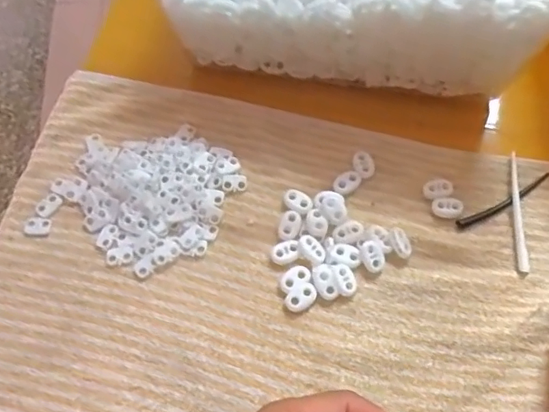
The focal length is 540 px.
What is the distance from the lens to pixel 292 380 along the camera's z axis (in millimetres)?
350

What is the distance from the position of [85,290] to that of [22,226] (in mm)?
68

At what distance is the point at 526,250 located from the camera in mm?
374

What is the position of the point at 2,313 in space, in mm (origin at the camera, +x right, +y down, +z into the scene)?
(-182, 72, 373)

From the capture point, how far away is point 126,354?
357 millimetres

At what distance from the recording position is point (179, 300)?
37.3 centimetres

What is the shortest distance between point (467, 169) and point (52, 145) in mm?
320

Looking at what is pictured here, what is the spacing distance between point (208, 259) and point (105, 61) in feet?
0.759

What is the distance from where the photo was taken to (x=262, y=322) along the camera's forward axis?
36.5 centimetres

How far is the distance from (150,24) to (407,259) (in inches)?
13.19

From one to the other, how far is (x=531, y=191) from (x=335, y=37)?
185 mm

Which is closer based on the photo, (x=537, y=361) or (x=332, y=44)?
(x=537, y=361)

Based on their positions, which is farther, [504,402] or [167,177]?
[167,177]

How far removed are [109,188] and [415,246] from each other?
0.225 meters

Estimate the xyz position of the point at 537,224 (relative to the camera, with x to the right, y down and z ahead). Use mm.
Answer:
(191, 14, 387)

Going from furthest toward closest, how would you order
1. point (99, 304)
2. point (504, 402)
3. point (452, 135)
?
point (452, 135)
point (99, 304)
point (504, 402)

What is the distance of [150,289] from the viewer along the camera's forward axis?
37.6cm

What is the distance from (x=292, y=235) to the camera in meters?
0.383

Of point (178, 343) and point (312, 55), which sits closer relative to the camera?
point (178, 343)

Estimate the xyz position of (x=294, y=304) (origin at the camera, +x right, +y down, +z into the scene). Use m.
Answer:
(0.013, 0.066, 0.363)

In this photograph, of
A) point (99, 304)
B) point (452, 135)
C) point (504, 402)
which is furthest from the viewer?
point (452, 135)

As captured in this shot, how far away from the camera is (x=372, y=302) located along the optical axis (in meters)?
0.368

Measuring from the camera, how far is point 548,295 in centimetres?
36.3
